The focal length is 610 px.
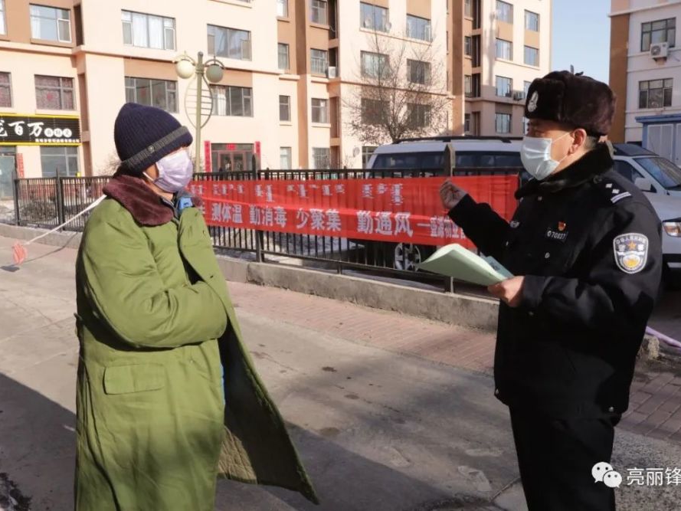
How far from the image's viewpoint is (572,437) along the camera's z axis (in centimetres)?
199

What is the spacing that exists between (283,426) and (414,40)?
145 ft

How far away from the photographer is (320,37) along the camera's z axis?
132 feet

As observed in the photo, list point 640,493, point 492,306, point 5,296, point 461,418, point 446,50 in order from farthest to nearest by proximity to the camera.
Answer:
1. point 446,50
2. point 5,296
3. point 492,306
4. point 461,418
5. point 640,493

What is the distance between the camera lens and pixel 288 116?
3990 cm

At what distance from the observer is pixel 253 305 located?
25.2ft

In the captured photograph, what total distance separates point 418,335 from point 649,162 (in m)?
5.15

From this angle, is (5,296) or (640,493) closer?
(640,493)

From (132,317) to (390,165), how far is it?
8619 mm

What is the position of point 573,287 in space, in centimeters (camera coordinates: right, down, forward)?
(71, 10, 186)

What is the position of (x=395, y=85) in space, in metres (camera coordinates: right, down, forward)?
(3.36, -10.36, 37.13)

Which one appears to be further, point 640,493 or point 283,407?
point 283,407

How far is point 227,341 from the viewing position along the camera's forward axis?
2.31 meters

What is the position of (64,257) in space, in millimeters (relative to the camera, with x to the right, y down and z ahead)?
(-5516, 31, 12234)

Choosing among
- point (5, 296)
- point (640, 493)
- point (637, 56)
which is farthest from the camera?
point (637, 56)

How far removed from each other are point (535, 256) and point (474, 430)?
2.31m

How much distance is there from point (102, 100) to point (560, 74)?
105 feet

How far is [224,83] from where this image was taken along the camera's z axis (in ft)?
114

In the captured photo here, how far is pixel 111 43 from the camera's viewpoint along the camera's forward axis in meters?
30.5

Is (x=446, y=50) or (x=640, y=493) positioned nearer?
(x=640, y=493)

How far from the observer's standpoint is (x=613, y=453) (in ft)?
12.0

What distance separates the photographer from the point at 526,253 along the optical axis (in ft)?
6.98

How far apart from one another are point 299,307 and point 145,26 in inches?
1136
